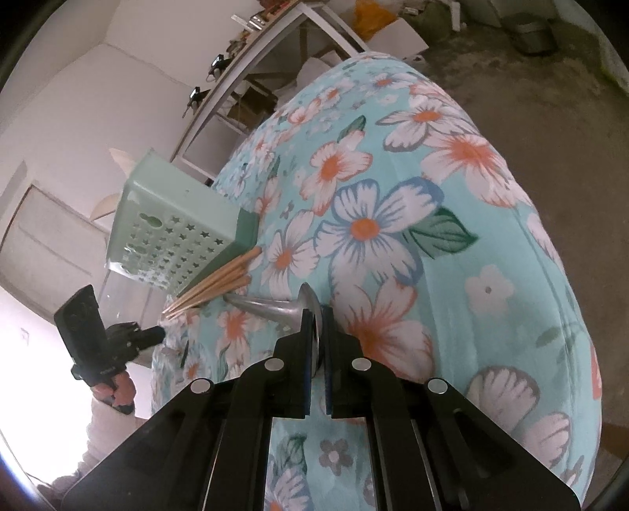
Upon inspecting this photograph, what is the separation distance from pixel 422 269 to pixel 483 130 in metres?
0.892

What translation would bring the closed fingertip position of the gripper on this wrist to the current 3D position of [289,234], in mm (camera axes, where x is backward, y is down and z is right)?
(-46, -54, -25)

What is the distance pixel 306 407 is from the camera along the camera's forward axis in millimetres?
62

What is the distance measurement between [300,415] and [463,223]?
0.091 meters

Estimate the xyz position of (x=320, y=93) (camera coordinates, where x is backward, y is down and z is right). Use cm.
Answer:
(-26.2, -21.5, 0.0)

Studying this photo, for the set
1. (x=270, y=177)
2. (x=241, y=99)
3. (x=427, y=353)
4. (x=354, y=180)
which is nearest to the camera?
(x=427, y=353)

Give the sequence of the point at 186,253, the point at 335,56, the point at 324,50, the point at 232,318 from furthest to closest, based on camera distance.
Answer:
the point at 324,50, the point at 335,56, the point at 186,253, the point at 232,318

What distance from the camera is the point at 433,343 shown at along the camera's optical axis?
76 mm

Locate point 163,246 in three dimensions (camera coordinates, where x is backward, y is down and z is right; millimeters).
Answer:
(-213, -12, -164)

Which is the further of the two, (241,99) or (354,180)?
(241,99)

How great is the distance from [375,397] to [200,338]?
216 millimetres

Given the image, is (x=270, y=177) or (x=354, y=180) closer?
(x=354, y=180)

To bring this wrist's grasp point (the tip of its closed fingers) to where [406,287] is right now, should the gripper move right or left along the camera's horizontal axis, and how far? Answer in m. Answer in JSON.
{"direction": "right", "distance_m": 0.033}

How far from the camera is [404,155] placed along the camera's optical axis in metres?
0.122

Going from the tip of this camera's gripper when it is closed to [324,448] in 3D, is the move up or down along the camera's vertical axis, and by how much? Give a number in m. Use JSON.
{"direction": "down", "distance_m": 0.046}

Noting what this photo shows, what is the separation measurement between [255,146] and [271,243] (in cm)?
25.3

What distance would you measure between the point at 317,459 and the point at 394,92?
10.01 inches

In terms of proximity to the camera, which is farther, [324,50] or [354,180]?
[324,50]

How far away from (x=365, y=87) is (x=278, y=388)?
0.260 meters

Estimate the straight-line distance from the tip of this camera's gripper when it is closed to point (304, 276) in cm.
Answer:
3.2

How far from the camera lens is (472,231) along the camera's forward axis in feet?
0.264

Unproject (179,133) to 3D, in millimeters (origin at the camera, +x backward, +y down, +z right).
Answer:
(-1813, -1204, -1372)

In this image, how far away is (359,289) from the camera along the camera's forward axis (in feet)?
0.359

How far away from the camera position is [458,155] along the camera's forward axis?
0.333 ft

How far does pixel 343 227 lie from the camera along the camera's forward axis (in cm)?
13.3

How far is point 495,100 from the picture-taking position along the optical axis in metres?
0.616

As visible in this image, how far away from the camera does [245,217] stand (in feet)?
0.797
